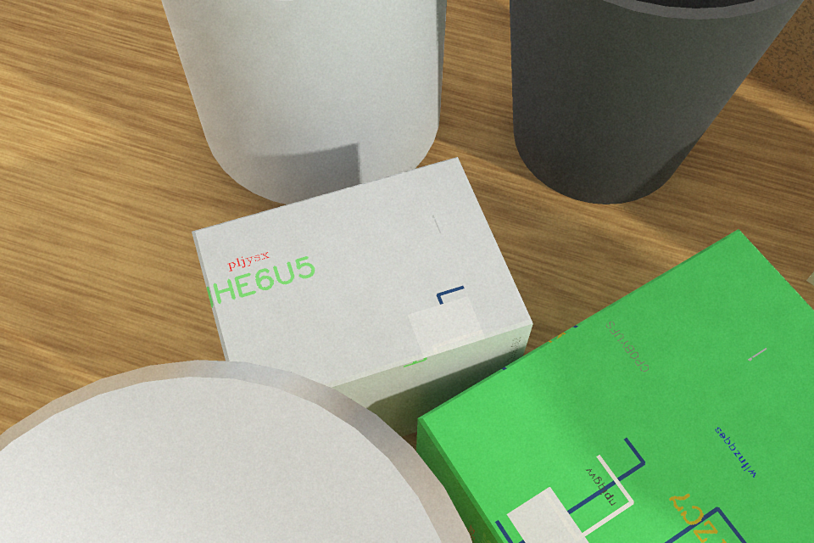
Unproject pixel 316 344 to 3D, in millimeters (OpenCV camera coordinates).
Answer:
(-19, 15, 181)

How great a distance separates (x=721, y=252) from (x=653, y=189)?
54mm

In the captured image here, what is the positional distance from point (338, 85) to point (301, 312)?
5.6cm

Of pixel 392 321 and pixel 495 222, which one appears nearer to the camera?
pixel 392 321

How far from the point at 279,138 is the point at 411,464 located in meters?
0.130

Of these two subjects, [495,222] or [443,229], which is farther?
[495,222]

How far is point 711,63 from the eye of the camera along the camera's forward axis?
0.192 metres

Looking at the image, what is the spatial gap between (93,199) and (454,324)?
5.06 inches

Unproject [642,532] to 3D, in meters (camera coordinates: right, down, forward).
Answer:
(0.047, 0.052, 0.174)

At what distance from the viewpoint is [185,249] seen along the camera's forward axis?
0.248m

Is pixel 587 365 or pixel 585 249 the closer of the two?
pixel 587 365

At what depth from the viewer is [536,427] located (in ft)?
0.605

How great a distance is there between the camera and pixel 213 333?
9.29 inches

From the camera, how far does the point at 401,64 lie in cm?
21.0

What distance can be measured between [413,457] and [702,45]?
11.9 centimetres

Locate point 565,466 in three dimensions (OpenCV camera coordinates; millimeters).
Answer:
(33, 40, 180)

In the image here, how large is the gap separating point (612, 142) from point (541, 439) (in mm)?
83

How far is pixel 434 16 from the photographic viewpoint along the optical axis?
0.211 m

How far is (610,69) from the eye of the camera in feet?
0.645

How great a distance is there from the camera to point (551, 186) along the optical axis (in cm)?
25.7

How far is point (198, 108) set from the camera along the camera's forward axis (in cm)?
23.6
